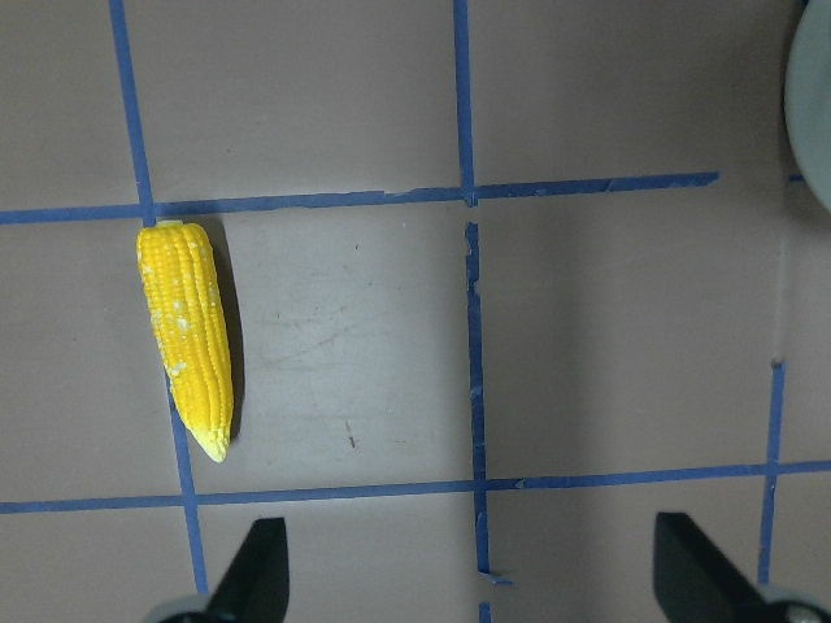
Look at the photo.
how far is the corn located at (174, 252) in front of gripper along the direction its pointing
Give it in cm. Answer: Something like 25.9 centimetres.
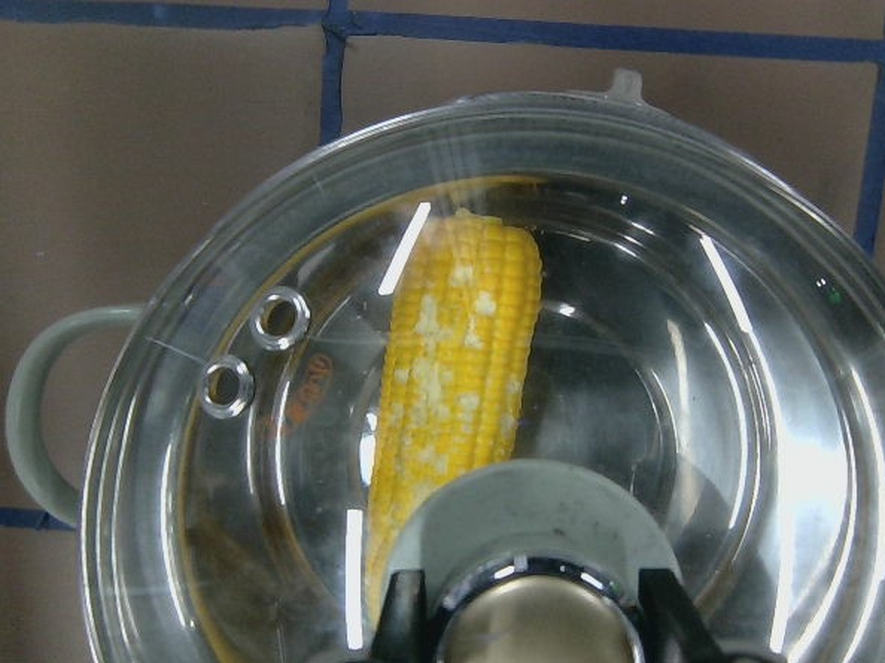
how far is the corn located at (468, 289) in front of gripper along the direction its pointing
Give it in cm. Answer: Something like 7.3 centimetres.
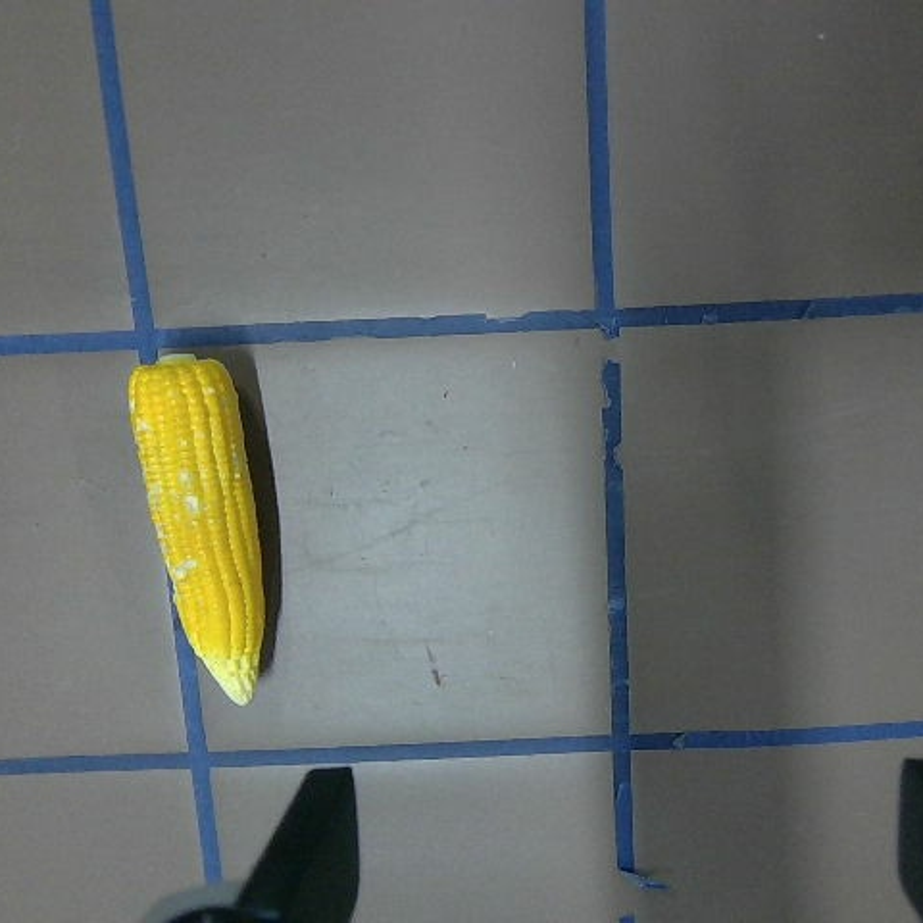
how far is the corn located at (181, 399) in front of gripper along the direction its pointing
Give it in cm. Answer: Something like 27.1 centimetres.
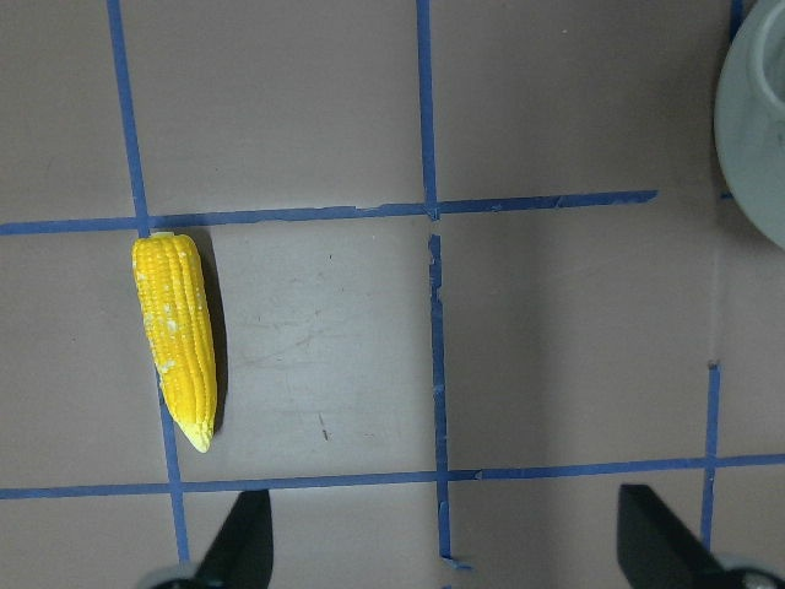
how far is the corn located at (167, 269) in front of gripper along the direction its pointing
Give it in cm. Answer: Something like 27.7 centimetres.
